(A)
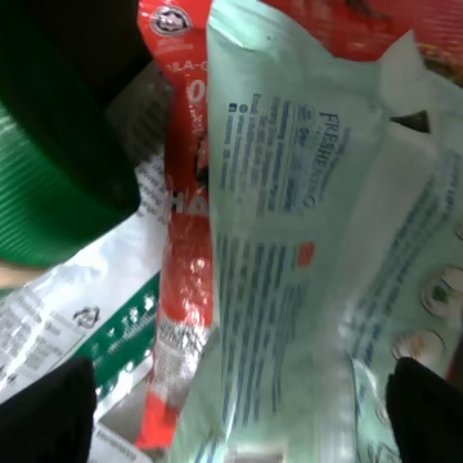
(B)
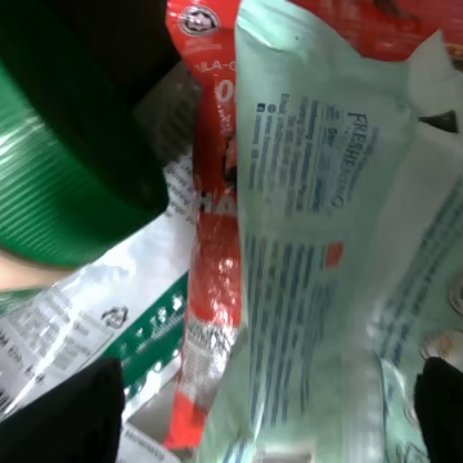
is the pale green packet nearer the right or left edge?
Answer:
right
